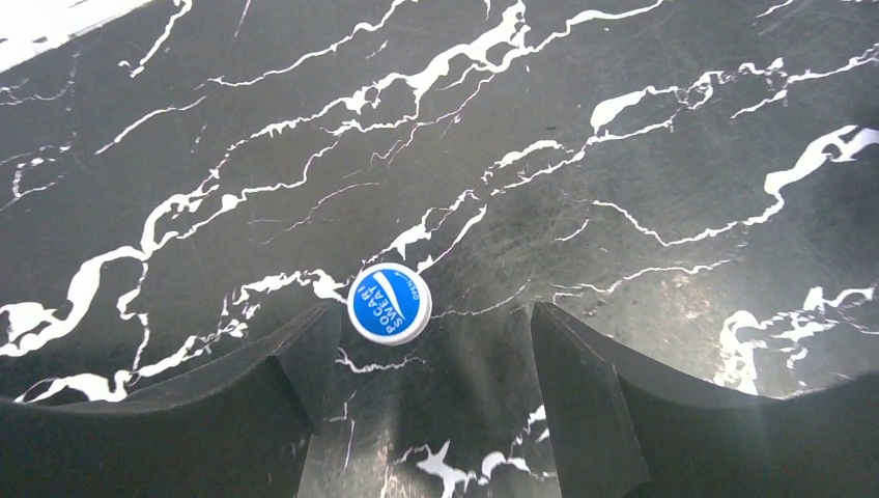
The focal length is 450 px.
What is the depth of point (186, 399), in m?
0.070
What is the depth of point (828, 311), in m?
0.168
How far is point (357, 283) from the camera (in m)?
0.167
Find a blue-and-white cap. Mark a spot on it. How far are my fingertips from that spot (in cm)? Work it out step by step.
Where the fingertips would meet: pixel (434, 311), depth ≈ 14.9 cm
Blue-and-white cap: pixel (389, 295), depth ≈ 16.4 cm
Ahead = object depth − fingertip depth = 16.4 − 14.9 = 1.5 cm
Right of the fingertips ≈ -1.7 cm
Down from the fingertips ≈ -0.4 cm
Total distance = √(ahead² + right² + down²) = √(1.5² + (-1.7)² + (-0.4)²) = 2.3 cm
